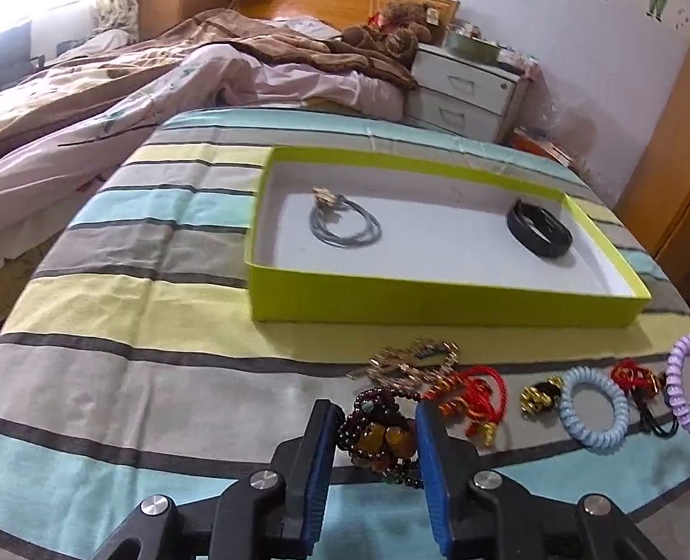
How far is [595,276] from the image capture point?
0.267 m

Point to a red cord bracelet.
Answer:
(468, 396)

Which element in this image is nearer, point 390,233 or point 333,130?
point 390,233

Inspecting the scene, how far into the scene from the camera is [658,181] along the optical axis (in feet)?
2.927

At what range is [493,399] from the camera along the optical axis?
0.165 meters

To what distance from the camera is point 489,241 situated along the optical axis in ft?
0.888

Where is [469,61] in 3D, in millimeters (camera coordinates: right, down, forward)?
(426, -808, 1104)

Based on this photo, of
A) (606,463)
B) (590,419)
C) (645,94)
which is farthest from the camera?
(645,94)

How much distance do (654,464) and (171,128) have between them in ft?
1.751

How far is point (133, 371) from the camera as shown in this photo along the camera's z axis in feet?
0.481

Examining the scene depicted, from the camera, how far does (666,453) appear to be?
5.57 inches

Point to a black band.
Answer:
(539, 228)

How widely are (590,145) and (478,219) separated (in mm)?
1576

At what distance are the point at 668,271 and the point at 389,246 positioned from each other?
3.356ft

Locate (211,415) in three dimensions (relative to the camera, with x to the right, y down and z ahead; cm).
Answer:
(-5.7, 5.6, 14.0)

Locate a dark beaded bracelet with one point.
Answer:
(380, 432)

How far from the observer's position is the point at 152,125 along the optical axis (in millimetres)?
563

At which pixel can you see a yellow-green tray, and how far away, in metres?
[443, 310], 0.186 metres

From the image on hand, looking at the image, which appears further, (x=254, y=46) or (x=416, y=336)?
(x=254, y=46)

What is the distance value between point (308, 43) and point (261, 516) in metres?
1.486

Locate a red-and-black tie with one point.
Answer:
[641, 384]

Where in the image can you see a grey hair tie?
(343, 223)

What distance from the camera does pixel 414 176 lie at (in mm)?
296
